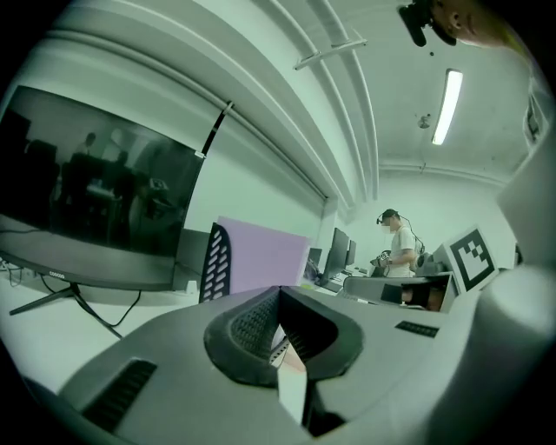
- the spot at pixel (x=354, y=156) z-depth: 117 cm
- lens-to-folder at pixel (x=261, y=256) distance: 23 cm
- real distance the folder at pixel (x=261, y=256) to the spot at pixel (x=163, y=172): 28 cm
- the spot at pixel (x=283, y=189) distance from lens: 120 cm
